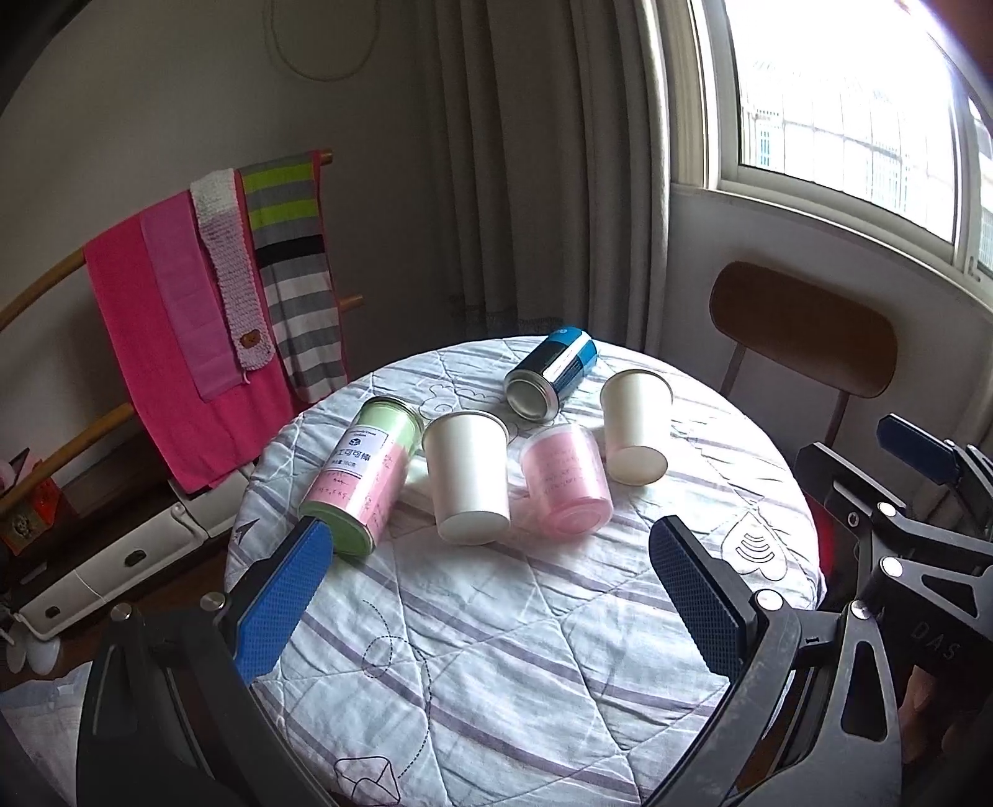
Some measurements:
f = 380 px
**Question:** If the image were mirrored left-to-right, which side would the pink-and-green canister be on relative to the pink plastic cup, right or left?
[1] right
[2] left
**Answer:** [1] right

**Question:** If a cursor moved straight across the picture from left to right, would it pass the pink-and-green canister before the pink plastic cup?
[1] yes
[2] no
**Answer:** [1] yes

